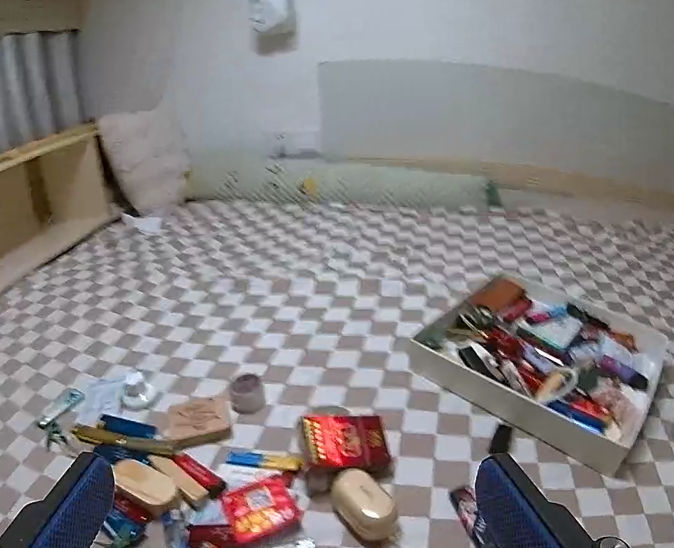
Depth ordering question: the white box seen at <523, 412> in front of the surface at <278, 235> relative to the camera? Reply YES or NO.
YES
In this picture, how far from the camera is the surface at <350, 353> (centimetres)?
59.3 centimetres
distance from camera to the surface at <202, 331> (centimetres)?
66.2 centimetres
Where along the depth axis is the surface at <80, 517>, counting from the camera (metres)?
0.074 metres
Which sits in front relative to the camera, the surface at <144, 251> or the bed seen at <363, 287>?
The bed seen at <363, 287>
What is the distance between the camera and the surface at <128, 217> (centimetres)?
110.8 centimetres
